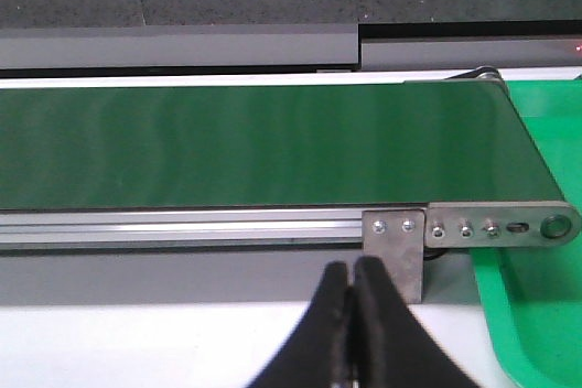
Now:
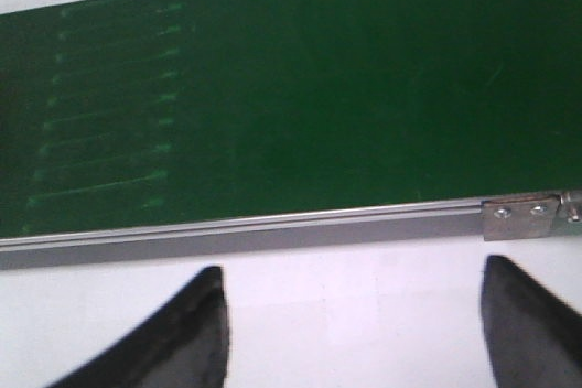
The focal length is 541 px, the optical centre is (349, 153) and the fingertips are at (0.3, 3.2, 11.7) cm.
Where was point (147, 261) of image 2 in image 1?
[20, 307]
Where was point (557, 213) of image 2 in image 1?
[424, 232]
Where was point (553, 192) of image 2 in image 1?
[419, 204]
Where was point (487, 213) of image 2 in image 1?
[367, 226]
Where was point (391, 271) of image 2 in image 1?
[271, 323]
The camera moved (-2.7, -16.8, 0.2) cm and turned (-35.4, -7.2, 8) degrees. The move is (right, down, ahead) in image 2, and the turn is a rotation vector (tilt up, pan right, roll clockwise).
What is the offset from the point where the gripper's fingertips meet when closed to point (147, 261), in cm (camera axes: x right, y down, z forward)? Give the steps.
Same point in image 1: (20, 307)
Lens distortion: small
Corrected for the turn = (20, 307) rotated by (35.4, 7.2, -8) degrees = (108, 2)
Shift in y = 2 - 261 = -259 px
Pixels from centre = 2 - 153 = -151 px
Depth = (focal length * move down - pixels from centre * move ahead) / shift = (541 * (-16.8) - (-151) * 0.2) / (-259) = (-9088.8 - (-30.2)) / (-259) = -9058.6 / (-259) = 35.0 cm
Right of the camera = (x - centre x) * depth / focal length = (147 - 349) * 35.0 / 541 = -13.1 cm
Down from the camera = (y - centre y) * depth / focal length = (261 - 153) * 35.0 / 541 = 7.0 cm
From the fingertips = (right, down, depth) - fingertips = (-13.1, 7.0, 35.0) - (0.3, 3.2, 11.7) = (-13.4, 3.8, 23.3) cm
If I closed now, would that point be between the fingertips? no
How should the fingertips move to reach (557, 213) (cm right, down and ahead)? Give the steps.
Same point in image 1: (424, 232)
Lens distortion: small
Corrected for the turn = (424, 232) rotated by (35.4, 7.2, -8) degrees = (496, -145)
Shift in y = -145 - 213 = -358 px
Pixels from centre = -145 - 153 = -298 px
Depth = (focal length * move down - pixels from centre * move ahead) / shift = (541 * (-16.8) - (-298) * 0.2) / (-358) = (-9088.8 - (-59.6)) / (-358) = -9029.2 / (-358) = 25.2 cm
Right of the camera = (x - centre x) * depth / focal length = (557 - 349) * 25.2 / 541 = 9.7 cm
Down from the camera = (y - centre y) * depth / focal length = (213 - 153) * 25.2 / 541 = 2.8 cm
From the fingertips = (right, down, depth) - fingertips = (9.7, 2.8, 25.2) - (0.3, 3.2, 11.7) = (9.4, -0.4, 13.5) cm
If I closed now, would that point be between the fingertips? no
